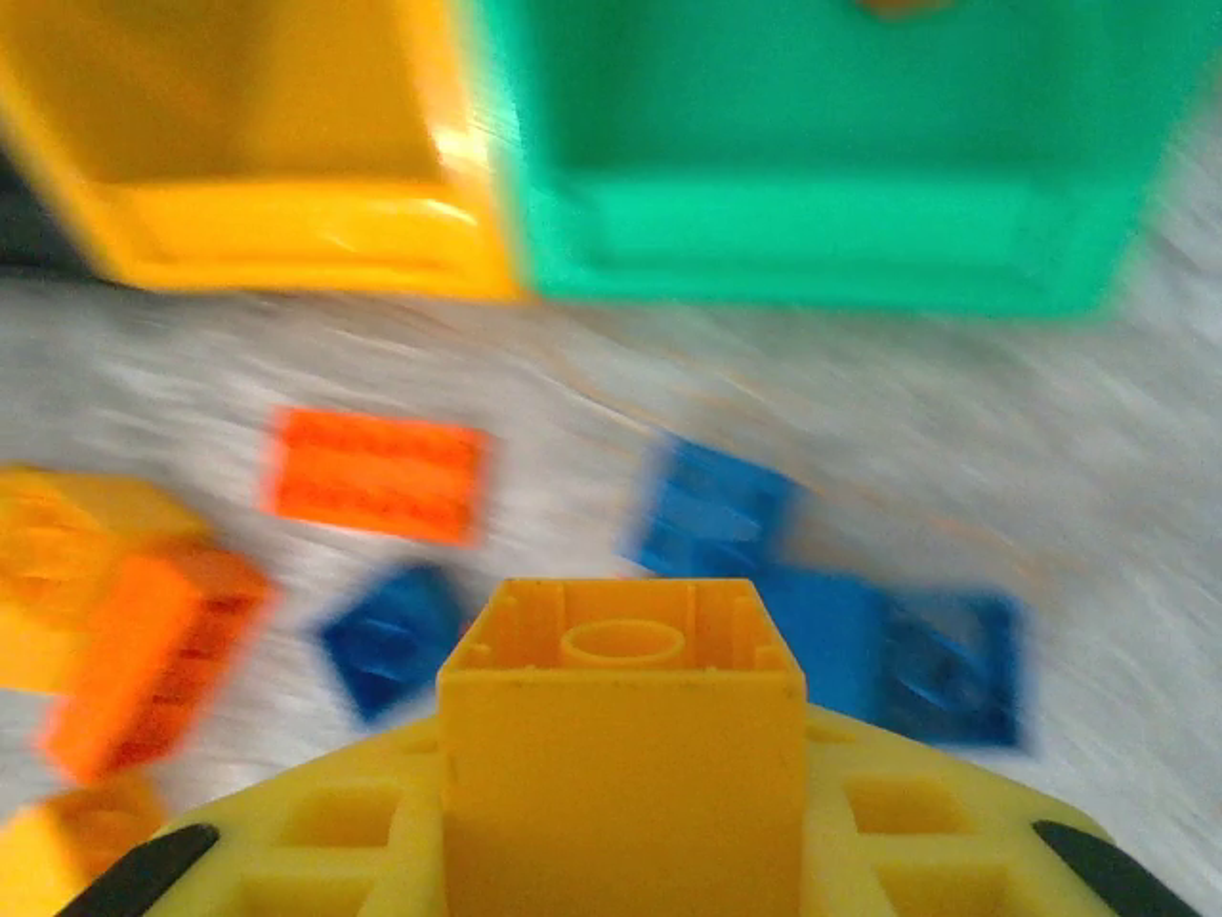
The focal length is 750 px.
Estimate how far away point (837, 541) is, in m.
0.18
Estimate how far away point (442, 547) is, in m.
0.21
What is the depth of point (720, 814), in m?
0.06
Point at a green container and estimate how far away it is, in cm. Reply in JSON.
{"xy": [766, 151], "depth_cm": 18.7}
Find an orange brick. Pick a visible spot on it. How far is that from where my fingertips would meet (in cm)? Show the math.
Where the fingertips would meet: pixel (621, 741), depth ≈ 9.3 cm
Orange brick: pixel (172, 621), depth ≈ 19.1 cm
Forward = object depth - fingertip depth = 19.1 - 9.3 = 9.8 cm
Right of the fingertips ≈ -11.5 cm
Down from the fingertips ≈ 0.7 cm
Straight-line distance = sqrt(forward^2 + right^2 + down^2) = sqrt(9.8^2 + (-11.5)^2 + 0.7^2) = 15.1 cm
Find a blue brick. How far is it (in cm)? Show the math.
Location: (388, 644)
Opposite edges: (340, 675), (454, 598)
Apparent size = sqrt((454 - 340)^2 + (675 - 598)^2) = 138 px
True size ≈ 3.4 cm
Depth = focal length * true size / apparent size = 750 * 3.4 / 138 = 18.5 cm
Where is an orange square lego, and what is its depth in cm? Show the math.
Location: (388, 476)
Opposite edges: (368, 529), (386, 418)
Apparent size = sqrt((386 - 368)^2 + (529 - 418)^2) = 112 px
True size ≈ 3.1 cm
Depth = focal length * true size / apparent size = 750 * 3.1 / 112 = 20.8 cm
